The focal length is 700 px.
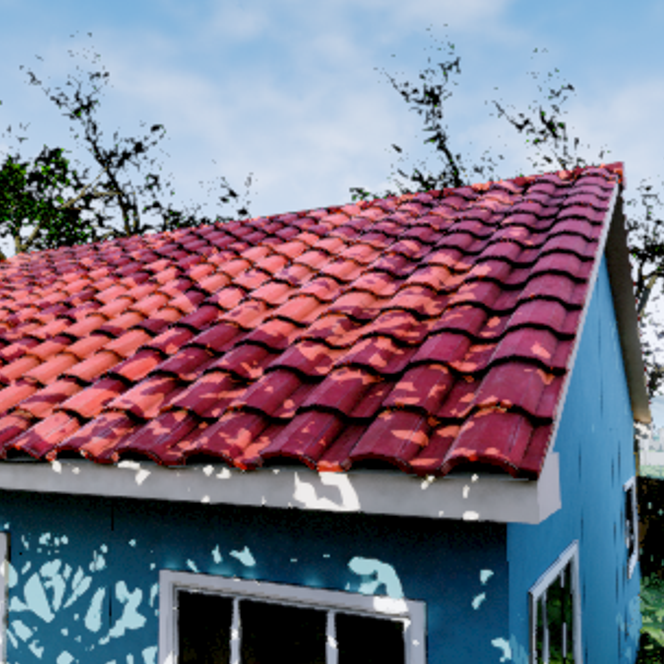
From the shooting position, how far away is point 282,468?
397 cm

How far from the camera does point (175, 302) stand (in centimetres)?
718

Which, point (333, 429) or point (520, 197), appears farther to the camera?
point (520, 197)

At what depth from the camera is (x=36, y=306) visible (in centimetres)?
865

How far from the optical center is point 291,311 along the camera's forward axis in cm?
608

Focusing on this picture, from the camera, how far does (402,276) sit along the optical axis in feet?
21.3

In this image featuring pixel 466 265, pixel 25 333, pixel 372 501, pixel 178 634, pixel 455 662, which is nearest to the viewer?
pixel 372 501

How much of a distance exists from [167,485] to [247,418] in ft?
2.12

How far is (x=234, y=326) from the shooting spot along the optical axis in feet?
20.3

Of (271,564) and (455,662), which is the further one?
(271,564)

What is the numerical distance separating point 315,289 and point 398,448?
3.06 meters

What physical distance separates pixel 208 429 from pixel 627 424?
30.8ft

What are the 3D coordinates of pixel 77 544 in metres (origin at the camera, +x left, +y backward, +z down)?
(2.00, -5.43, 1.68)

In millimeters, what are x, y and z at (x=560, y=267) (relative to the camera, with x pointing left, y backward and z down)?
(-1772, -5450, -493)

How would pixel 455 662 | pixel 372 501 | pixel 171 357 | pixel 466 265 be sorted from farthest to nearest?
pixel 466 265 > pixel 171 357 > pixel 455 662 > pixel 372 501

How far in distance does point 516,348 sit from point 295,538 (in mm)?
1883

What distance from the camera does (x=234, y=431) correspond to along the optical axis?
14.0 feet

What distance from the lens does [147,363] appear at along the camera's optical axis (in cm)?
588

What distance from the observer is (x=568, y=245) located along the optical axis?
5.89 meters

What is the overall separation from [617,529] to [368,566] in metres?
6.35

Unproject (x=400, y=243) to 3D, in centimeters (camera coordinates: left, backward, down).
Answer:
(-70, -720, -90)

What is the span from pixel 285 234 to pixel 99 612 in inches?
206

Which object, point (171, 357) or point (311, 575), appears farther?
point (171, 357)
